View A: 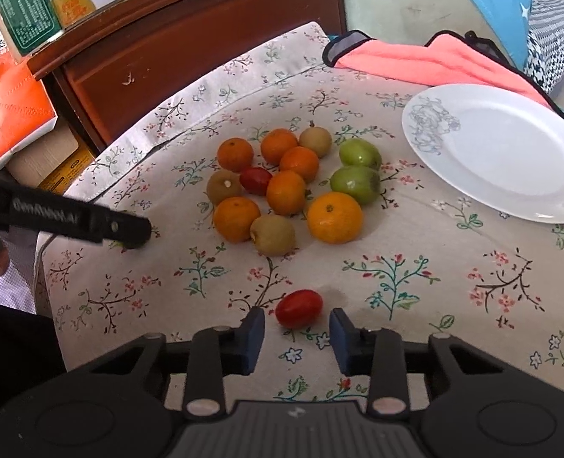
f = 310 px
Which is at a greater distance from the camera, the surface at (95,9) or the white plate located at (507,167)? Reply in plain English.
the surface at (95,9)
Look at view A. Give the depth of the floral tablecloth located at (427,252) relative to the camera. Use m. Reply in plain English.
Close to 0.184 m.
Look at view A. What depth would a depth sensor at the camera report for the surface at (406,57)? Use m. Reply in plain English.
That's 0.322 m.
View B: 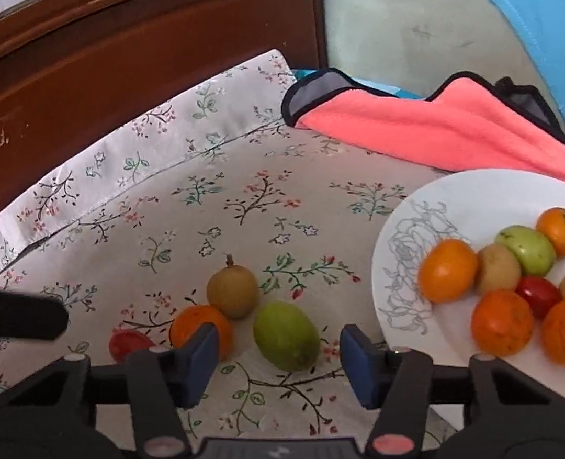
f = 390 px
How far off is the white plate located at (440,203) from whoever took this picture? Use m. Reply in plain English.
Close to 0.234 m.
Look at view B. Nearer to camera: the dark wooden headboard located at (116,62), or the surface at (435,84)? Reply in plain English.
Pretty sure it's the dark wooden headboard located at (116,62).
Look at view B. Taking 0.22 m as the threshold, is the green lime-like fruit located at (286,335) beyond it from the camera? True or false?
false
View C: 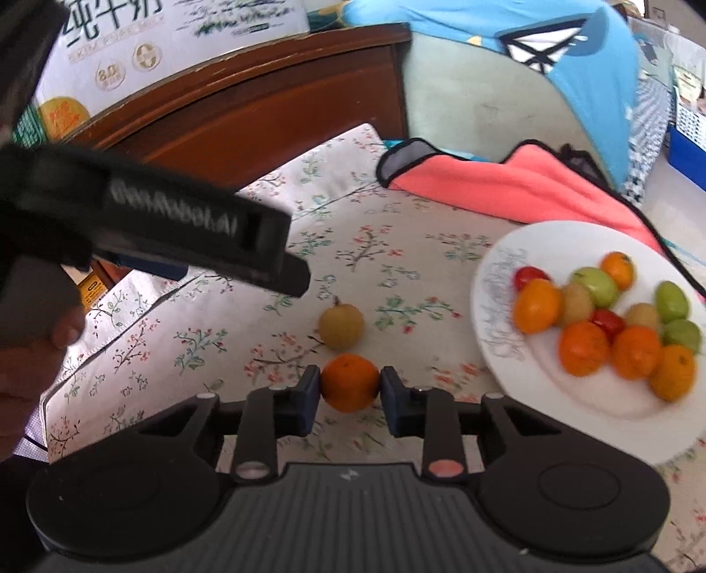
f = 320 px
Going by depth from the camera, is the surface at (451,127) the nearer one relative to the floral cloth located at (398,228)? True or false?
false
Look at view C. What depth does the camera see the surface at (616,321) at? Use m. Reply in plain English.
It's about 0.151 m away.
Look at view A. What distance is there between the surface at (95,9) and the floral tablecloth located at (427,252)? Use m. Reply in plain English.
Straight line: 0.410 m.
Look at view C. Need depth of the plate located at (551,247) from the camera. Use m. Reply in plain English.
The depth is 0.221 m.
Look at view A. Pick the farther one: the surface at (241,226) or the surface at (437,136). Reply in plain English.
It's the surface at (437,136).
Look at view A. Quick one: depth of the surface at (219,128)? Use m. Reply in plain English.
Looks like 0.333 m.
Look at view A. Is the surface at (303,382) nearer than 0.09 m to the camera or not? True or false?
false
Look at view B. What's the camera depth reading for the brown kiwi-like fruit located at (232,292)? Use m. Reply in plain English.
It's roughly 0.196 m from the lens.
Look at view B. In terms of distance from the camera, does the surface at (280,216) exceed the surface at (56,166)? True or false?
false
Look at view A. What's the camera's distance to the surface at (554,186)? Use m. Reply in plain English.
Close to 0.187 m.
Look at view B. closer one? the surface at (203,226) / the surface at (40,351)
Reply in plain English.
The surface at (40,351) is closer.
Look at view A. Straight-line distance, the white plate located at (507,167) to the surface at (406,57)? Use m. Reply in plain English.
Roughly 0.197 m.
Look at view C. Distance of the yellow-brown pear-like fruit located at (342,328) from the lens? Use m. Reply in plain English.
0.191 m from the camera.
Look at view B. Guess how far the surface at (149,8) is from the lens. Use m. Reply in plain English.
Maybe 0.296 m.
